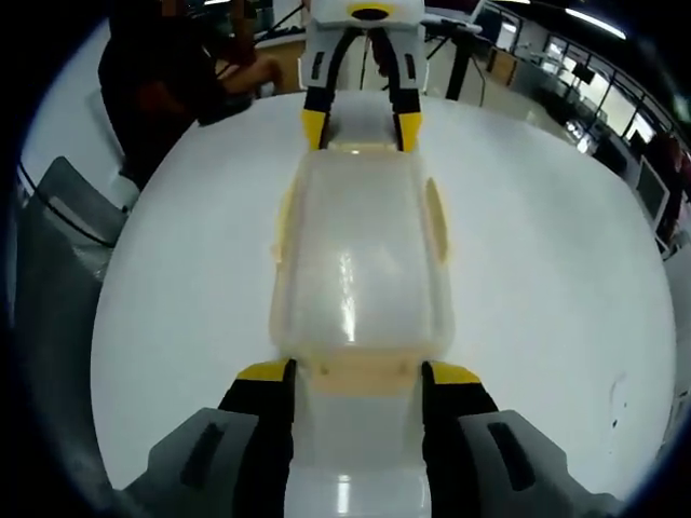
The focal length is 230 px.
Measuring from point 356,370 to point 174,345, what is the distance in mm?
135

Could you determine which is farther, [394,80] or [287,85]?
[287,85]

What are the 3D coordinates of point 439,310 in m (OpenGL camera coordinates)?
(0.053, -0.030, -0.134)

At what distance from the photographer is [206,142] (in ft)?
0.77

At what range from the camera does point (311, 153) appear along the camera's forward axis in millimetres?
196

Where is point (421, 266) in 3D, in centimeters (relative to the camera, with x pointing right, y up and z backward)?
(4.3, -0.2, -14.4)

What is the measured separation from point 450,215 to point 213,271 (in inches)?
7.53

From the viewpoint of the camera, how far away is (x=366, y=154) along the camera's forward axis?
0.639 ft

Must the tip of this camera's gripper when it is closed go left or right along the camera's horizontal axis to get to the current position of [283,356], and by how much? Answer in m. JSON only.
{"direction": "left", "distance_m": 0.054}

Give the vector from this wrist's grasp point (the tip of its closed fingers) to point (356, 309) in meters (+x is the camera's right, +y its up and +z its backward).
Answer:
(-0.010, 0.028, -0.002)

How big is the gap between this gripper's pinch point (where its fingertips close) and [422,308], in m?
0.04

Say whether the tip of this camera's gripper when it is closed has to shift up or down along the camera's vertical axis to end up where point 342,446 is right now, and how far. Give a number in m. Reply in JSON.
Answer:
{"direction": "down", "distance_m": 0.050}

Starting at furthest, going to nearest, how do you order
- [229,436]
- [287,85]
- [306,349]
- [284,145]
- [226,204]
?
1. [287,85]
2. [284,145]
3. [226,204]
4. [306,349]
5. [229,436]

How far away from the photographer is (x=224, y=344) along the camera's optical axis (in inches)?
4.95

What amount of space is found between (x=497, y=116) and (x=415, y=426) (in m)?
0.45

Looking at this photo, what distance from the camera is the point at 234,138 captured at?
0.23 metres

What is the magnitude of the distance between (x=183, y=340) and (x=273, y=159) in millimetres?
185

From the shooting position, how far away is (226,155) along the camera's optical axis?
214 mm

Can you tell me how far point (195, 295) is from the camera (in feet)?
0.46

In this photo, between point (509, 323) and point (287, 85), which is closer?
point (509, 323)

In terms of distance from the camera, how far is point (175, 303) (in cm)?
13.7

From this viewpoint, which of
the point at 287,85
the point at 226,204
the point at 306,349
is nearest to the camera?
the point at 306,349

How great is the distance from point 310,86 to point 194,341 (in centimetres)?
21.4

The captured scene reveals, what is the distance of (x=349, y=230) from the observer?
15.5 cm

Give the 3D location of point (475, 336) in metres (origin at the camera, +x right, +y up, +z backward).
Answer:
(0.079, -0.048, -0.129)

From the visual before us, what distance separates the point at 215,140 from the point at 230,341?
264 mm

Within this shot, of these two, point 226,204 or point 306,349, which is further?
point 226,204
